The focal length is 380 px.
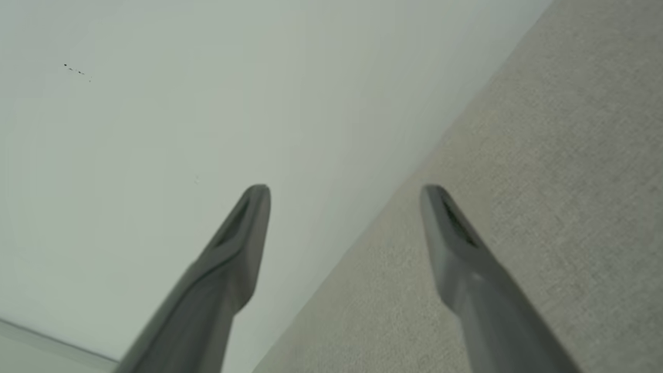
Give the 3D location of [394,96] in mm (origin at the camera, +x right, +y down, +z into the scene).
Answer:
(103, -150, 615)

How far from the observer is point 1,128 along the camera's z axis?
2.226 ft

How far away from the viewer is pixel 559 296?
7.90 inches

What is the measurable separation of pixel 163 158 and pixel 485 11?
59.9 centimetres

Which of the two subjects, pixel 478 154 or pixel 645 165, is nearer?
pixel 645 165

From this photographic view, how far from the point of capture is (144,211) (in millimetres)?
767

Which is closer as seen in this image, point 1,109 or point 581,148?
point 581,148

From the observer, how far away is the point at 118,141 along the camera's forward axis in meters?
0.688

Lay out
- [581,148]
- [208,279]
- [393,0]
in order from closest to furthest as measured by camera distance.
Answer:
[208,279] → [581,148] → [393,0]

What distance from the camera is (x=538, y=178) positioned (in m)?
0.254

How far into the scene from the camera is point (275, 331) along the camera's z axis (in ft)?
3.064

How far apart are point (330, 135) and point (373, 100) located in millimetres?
97

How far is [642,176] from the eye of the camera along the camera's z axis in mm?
189

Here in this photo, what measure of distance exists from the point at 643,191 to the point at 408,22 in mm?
450

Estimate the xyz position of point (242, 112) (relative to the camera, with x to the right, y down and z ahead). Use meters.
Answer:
(-0.152, -0.128, 0.645)

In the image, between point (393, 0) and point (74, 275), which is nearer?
point (393, 0)

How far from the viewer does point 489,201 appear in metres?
0.288

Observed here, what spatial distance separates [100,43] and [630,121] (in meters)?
0.694

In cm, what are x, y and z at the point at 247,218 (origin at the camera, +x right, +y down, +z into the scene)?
(-2.1, 0.8, 9.4)

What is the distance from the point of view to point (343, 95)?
0.620m

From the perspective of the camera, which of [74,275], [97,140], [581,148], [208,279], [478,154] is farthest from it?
[74,275]

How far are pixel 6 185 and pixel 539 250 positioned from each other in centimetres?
93.5

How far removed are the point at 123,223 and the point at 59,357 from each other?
509 mm
